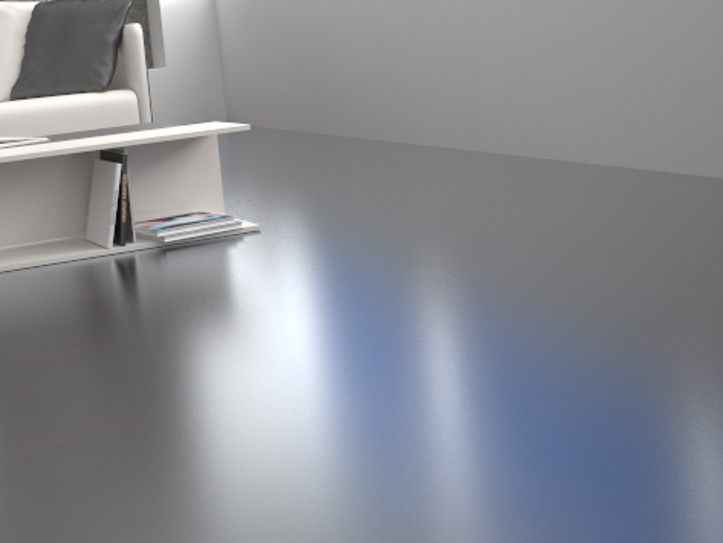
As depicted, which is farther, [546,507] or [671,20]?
[671,20]

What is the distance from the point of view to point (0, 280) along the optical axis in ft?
11.6

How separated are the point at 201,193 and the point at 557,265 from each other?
1427 millimetres

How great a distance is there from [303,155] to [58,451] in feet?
13.3

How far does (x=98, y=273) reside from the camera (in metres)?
3.53

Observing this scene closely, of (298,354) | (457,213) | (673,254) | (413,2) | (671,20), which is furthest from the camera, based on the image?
(413,2)

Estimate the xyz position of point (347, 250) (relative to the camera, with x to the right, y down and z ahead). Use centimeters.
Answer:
(-4, -6, 356)

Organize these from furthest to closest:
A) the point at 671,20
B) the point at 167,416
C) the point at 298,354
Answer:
the point at 671,20 → the point at 298,354 → the point at 167,416

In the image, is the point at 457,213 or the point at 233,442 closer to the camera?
the point at 233,442

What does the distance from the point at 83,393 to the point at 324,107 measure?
15.3 ft

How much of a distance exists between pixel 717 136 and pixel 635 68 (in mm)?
428

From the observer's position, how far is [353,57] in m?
6.48

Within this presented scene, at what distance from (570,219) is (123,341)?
4.83ft

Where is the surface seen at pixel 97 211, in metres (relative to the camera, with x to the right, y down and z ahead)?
(-0.77, -0.17, 3.91)

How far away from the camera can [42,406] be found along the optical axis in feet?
7.61

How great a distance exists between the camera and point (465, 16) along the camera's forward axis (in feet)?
17.9

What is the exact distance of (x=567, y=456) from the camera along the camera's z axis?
1.89 m

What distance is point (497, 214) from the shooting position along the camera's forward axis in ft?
12.9

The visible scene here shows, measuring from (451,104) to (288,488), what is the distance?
3999mm

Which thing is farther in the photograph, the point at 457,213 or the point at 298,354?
the point at 457,213

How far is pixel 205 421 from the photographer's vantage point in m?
2.16

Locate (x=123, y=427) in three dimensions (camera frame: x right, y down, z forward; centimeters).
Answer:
(-38, 24, 216)

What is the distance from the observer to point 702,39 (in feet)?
13.8
